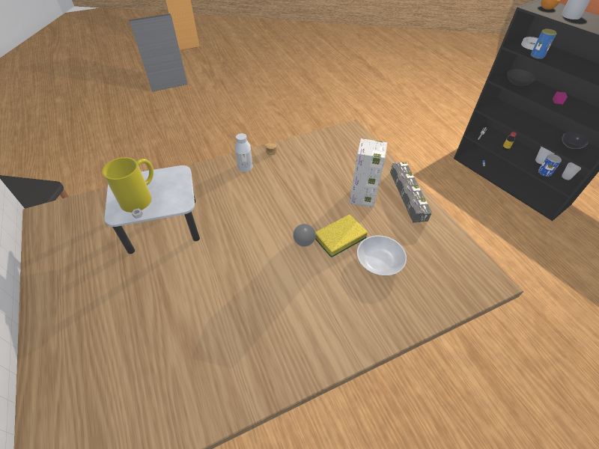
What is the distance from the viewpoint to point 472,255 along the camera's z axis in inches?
35.82

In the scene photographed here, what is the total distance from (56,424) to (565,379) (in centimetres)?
186.0

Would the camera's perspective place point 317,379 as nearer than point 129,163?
Yes

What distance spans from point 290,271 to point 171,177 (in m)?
0.375

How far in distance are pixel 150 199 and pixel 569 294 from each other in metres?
2.021

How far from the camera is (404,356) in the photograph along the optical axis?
5.374ft

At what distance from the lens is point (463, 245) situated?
929 millimetres

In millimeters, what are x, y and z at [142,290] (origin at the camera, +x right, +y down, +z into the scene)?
(-358, 151, 837)

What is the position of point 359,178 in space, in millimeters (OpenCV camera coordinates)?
(155, -119, 944)

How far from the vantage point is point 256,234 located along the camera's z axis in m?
0.947

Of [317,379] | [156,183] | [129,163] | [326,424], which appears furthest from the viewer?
[326,424]

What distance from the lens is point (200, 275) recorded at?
2.837 feet

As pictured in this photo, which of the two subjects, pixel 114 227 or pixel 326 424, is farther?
pixel 326 424

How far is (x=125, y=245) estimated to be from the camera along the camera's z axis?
876 millimetres

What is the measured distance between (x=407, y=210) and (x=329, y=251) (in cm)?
26.9

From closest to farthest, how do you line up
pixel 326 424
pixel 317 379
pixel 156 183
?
1. pixel 317 379
2. pixel 156 183
3. pixel 326 424

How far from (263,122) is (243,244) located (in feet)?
6.730

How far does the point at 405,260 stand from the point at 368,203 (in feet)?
0.682

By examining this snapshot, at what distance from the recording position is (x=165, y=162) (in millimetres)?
2486

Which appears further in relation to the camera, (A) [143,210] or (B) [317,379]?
(A) [143,210]

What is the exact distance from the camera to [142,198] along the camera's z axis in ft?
2.698

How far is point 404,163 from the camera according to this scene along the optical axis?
107.8cm

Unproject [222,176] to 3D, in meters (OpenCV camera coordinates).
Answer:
(-0.228, -0.141, 1.088)
